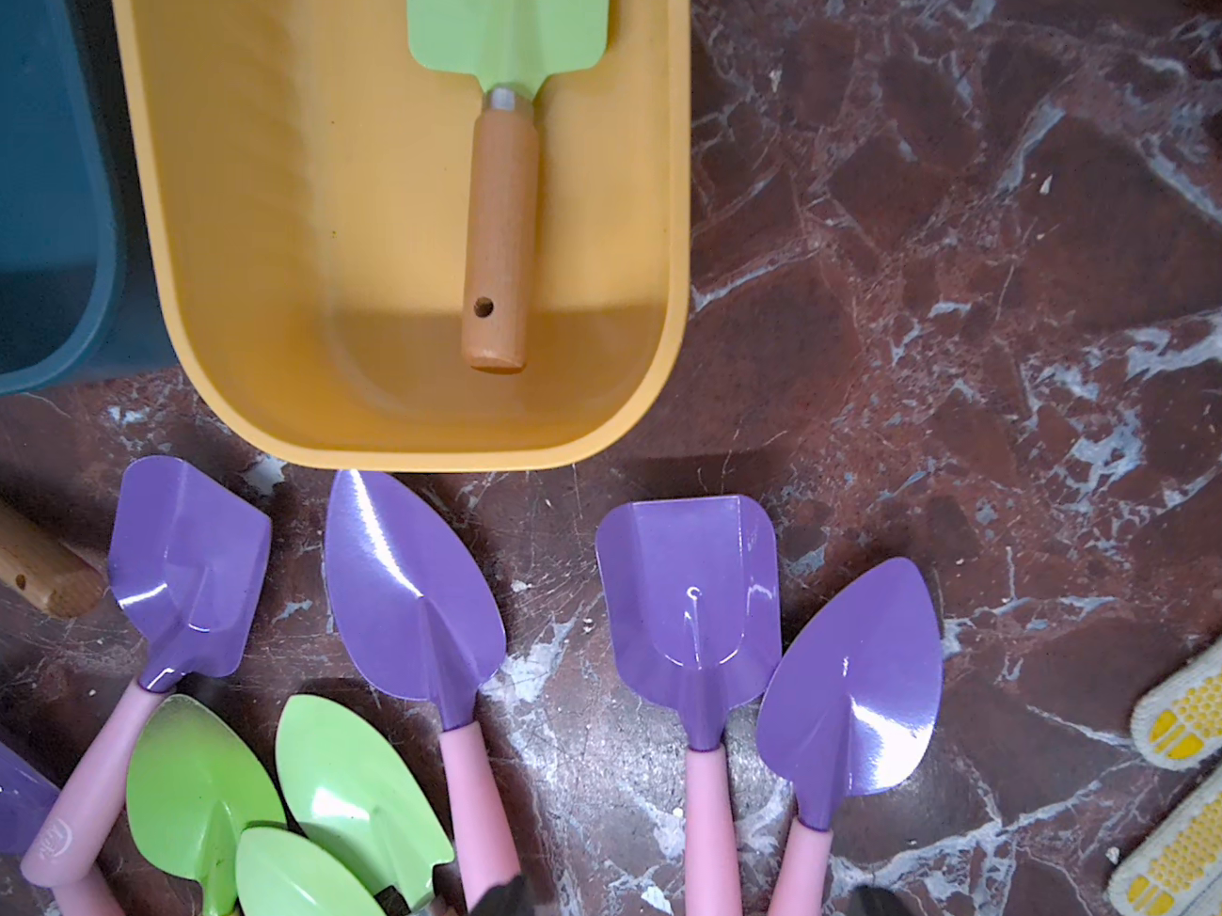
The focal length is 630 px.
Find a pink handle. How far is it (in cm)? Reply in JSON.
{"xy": [62, 854], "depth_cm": 28.8}
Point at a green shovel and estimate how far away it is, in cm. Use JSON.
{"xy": [200, 787], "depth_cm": 29.8}
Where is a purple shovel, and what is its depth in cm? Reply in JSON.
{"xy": [690, 576], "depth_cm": 25.0}
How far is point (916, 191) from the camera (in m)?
0.23
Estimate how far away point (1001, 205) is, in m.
0.23
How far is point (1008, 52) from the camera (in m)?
0.22
